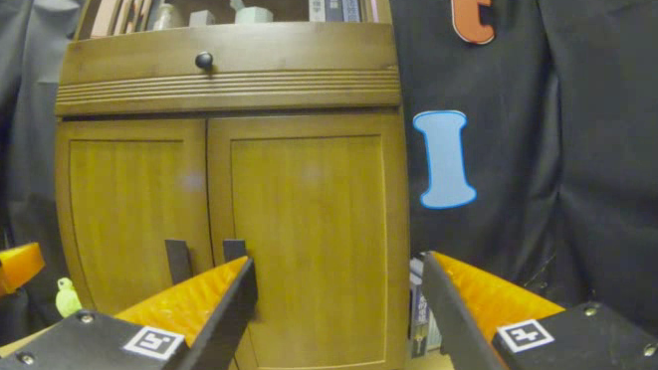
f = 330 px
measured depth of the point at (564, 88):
34.3 in
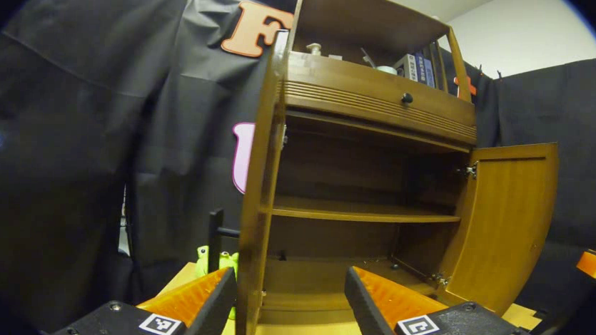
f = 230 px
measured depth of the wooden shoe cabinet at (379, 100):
16.9 in
